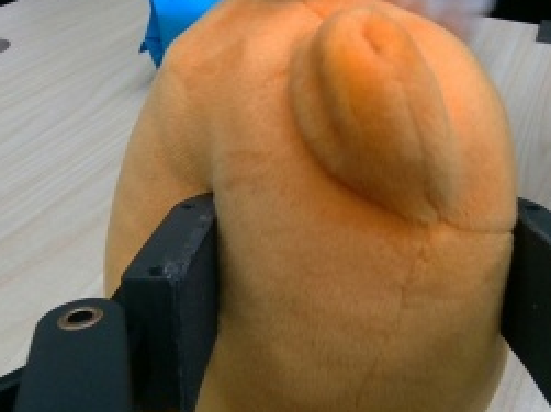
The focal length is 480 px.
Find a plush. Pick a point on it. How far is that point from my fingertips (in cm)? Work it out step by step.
Where the fingertips would meet: pixel (352, 227), depth ≈ 11.4 cm
Plush: pixel (323, 112), depth ≈ 7.4 cm
Ahead = object depth - fingertip depth = 7.4 - 11.4 = -4.0 cm
Right of the fingertips ≈ -0.8 cm
Down from the fingertips ≈ -2.0 cm
Total distance = sqrt(ahead^2 + right^2 + down^2) = sqrt((-4.0)^2 + (-0.8)^2 + (-2.0)^2) = 4.5 cm
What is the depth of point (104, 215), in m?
0.242
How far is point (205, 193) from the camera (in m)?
0.092
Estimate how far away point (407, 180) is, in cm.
7.3
